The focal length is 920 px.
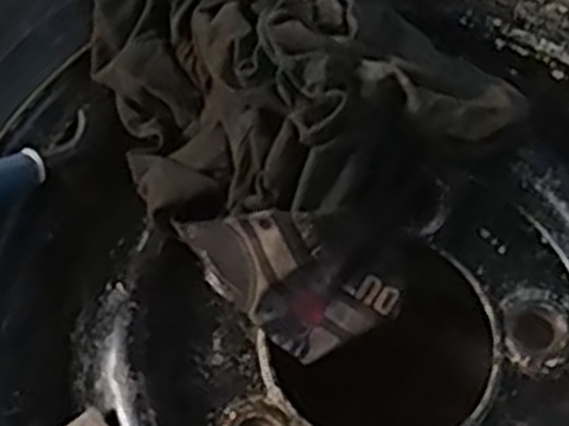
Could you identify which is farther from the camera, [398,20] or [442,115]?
[398,20]

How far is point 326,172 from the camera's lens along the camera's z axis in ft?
1.427

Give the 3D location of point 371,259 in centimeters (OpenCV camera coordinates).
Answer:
(4.5, 2.4, 46.9)

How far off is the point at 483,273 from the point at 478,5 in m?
0.164

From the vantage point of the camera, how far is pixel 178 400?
17.71 inches

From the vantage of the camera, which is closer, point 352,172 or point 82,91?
point 352,172

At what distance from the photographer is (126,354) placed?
0.446 m

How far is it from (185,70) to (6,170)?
0.105 m

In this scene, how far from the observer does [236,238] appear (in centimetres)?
43.0

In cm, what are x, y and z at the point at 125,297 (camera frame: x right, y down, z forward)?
(-8.0, 4.3, 46.0)

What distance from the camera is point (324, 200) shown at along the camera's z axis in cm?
43.7

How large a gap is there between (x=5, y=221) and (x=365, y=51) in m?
0.201

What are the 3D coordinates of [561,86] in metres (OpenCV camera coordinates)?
(0.167, -0.076, 0.554)

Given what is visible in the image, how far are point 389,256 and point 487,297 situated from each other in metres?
0.058

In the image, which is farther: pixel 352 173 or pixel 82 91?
pixel 82 91

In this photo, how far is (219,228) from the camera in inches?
17.05

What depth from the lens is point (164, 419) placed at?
1.454ft

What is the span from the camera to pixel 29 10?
1.603 feet

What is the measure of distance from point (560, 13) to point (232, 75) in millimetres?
212

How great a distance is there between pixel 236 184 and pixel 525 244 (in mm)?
167

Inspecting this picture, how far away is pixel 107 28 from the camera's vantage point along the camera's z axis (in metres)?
0.497
